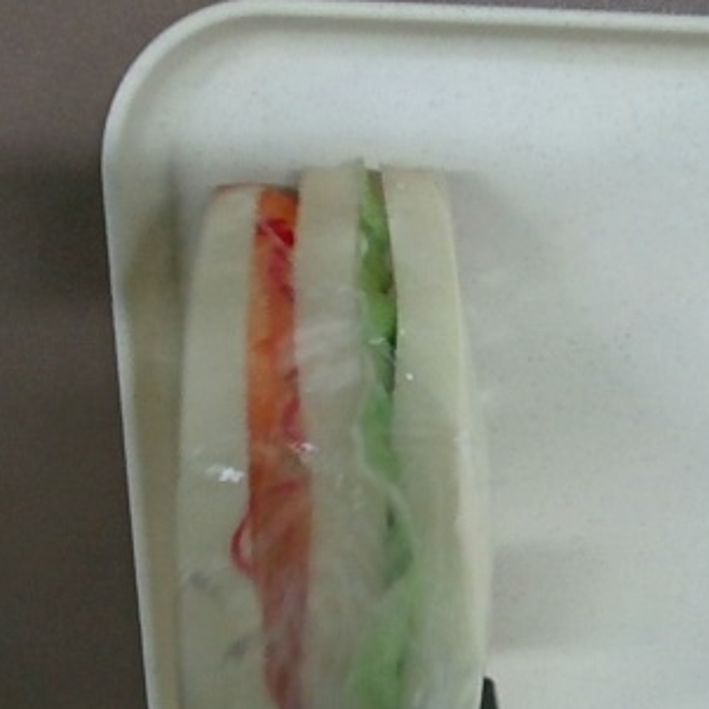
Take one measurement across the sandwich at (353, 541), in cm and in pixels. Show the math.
Actual size ≈ 4.5 cm
Endpoints: (177, 541), (489, 541)
Size in pixels = 489 − 177 = 312 px
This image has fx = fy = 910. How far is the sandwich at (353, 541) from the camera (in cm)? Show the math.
Distance from the camera = focal length × actual size / size in pixels = 910 × 4.5 / 312 = 13.1 cm
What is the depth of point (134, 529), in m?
0.21
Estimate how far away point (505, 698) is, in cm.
23.5
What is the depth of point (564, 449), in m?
0.22
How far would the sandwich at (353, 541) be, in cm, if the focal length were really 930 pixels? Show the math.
Distance from the camera = focal length × actual size / size in pixels = 930 × 4.5 / 312 = 13.4 cm
